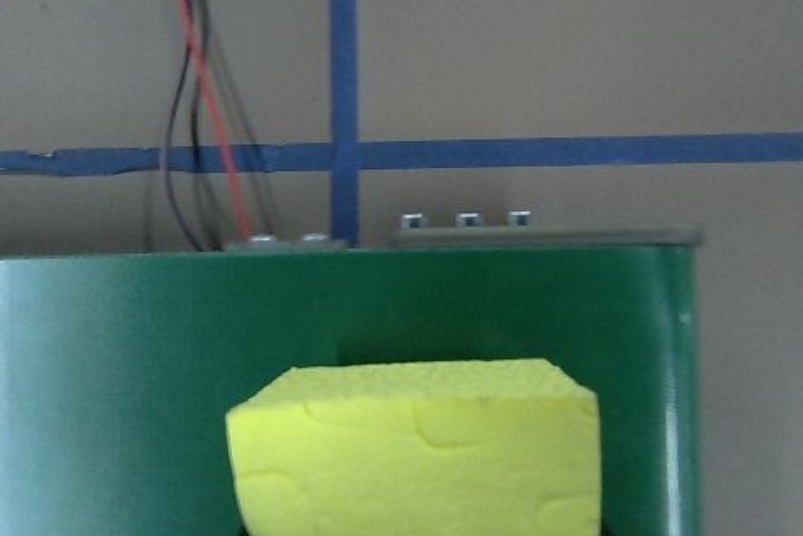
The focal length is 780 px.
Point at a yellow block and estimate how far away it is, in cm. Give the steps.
Location: (420, 494)
Edges: (241, 509), (598, 509)
Span in the image = 598 − 241 = 357 px
Physical span ≈ 5.2 cm
Depth = focal length × physical span ÷ span in the image = 780 × 5.2 ÷ 357 = 11.4 cm
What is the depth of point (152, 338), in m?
0.20
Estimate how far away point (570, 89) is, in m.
0.28
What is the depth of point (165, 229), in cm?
28.4
